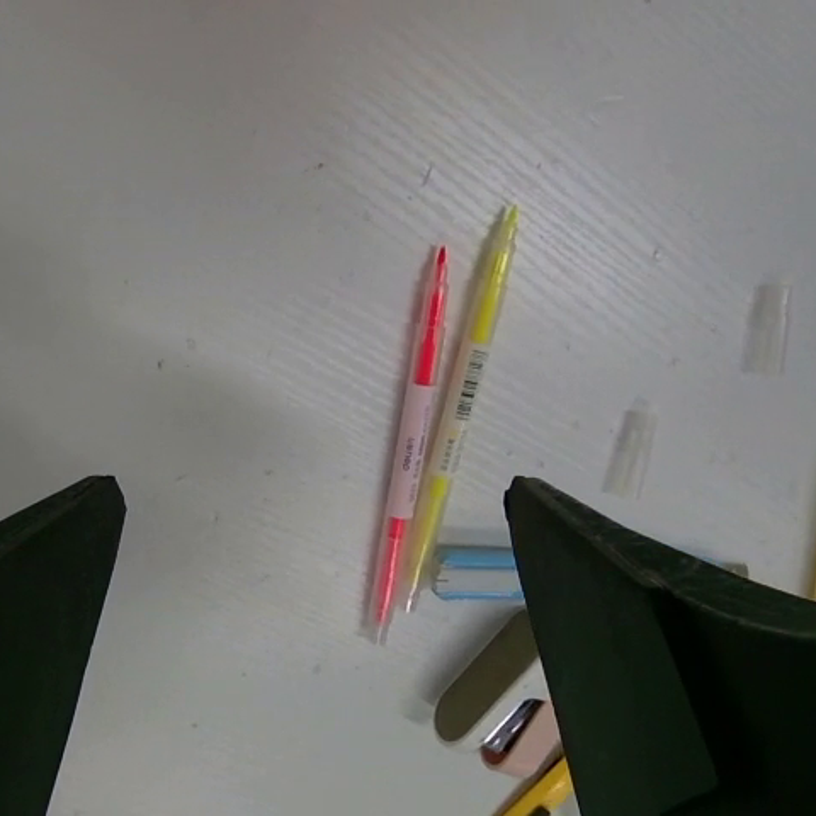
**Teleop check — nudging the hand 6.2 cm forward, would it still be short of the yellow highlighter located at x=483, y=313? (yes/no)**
yes

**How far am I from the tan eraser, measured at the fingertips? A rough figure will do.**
17 cm

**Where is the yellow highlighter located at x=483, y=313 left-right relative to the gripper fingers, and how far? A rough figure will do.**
right 5 cm

